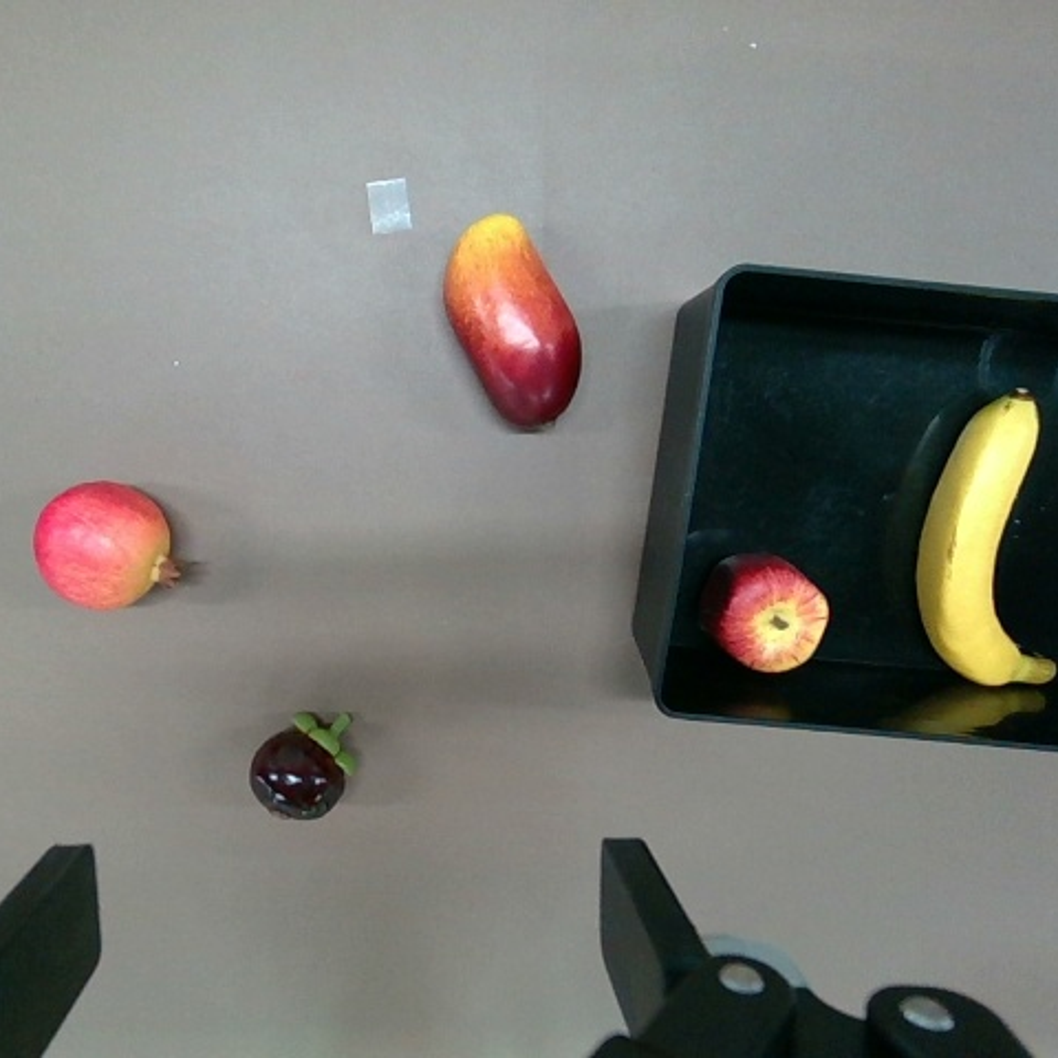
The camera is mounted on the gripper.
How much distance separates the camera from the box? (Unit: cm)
The box appears at a camera distance of 52.6 cm.
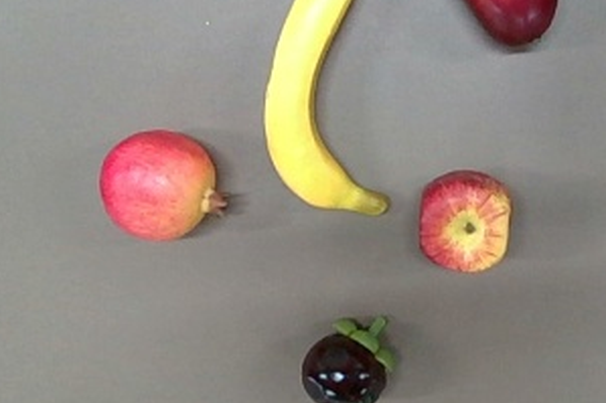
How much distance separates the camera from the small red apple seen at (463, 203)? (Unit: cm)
The small red apple seen at (463, 203) appears at a camera distance of 51.4 cm.
